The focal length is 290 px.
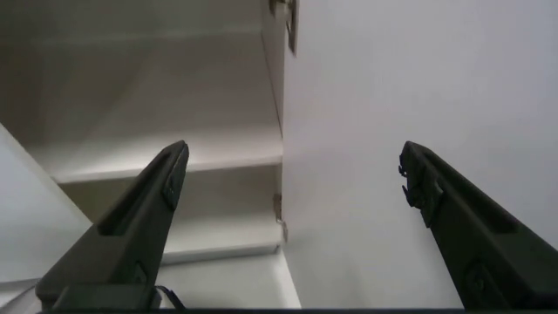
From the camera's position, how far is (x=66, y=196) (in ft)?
1.525

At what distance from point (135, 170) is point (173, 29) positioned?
0.444m

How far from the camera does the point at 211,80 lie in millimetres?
586

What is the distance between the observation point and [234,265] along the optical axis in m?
0.736

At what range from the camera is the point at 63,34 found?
2.309 ft

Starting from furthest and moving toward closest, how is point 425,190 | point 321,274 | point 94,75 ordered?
point 94,75, point 321,274, point 425,190

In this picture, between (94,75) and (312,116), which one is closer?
(312,116)

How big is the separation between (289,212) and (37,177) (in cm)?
39.2

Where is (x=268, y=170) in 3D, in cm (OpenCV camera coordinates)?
(-2.2, 3.1, 75.7)

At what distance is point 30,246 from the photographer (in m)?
0.555

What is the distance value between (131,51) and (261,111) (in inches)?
15.41

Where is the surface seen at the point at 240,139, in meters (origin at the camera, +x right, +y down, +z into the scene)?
(-0.061, -0.033, 0.479)

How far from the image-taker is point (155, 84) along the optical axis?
1.926 ft

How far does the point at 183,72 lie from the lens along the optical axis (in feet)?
2.001

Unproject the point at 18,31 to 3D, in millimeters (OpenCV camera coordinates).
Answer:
(-626, -311, 690)

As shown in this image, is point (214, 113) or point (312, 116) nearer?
point (312, 116)

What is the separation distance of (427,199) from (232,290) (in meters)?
0.693

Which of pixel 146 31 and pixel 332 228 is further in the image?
pixel 146 31

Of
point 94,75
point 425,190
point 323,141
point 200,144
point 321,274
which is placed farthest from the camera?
point 94,75

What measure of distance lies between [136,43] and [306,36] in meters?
0.599

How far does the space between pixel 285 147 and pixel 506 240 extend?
0.374m

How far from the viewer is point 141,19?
692mm

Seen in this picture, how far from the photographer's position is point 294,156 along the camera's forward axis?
0.400 m
